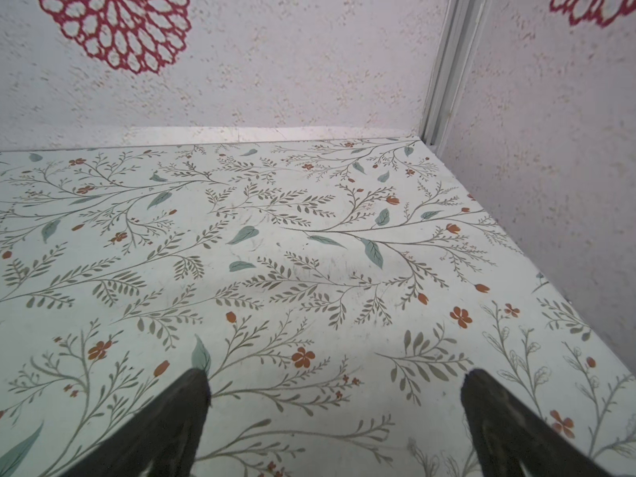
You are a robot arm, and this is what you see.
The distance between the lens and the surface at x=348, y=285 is 23cm.
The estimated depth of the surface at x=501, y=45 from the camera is 33cm.
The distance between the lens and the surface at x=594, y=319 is 25cm.
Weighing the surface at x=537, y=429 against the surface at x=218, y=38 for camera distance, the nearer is the surface at x=537, y=429.
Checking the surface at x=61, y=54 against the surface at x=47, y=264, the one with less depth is the surface at x=47, y=264.
